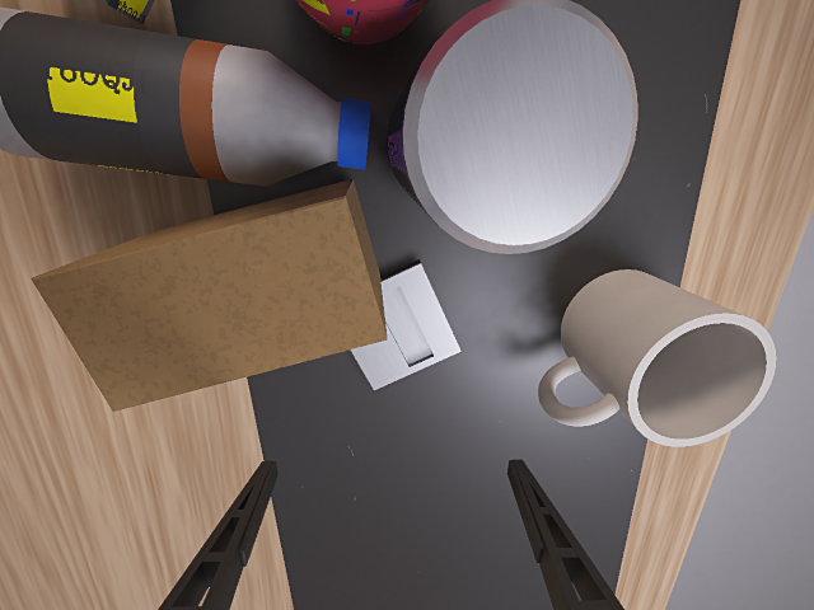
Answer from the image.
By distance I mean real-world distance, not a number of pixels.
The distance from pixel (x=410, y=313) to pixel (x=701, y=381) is 17.6 cm.
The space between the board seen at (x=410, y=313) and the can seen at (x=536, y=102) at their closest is 3.1 cm.
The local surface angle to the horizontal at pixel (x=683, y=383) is 90°.
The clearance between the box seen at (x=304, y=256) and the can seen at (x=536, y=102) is 2.2 cm.
